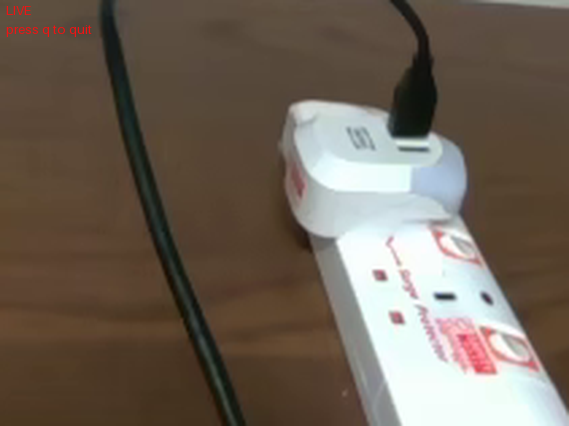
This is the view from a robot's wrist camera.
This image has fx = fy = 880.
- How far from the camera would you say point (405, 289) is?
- Around 13.5 inches
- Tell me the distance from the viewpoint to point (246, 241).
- Around 14.9 inches
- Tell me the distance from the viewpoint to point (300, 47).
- Around 20.9 inches
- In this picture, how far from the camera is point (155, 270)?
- Around 14.0 inches
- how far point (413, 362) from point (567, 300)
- Around 4.3 inches
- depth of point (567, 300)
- Around 15.4 inches
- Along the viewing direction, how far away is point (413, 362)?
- Around 12.3 inches
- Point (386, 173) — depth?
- Around 13.8 inches
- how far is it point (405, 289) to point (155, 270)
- Around 3.9 inches
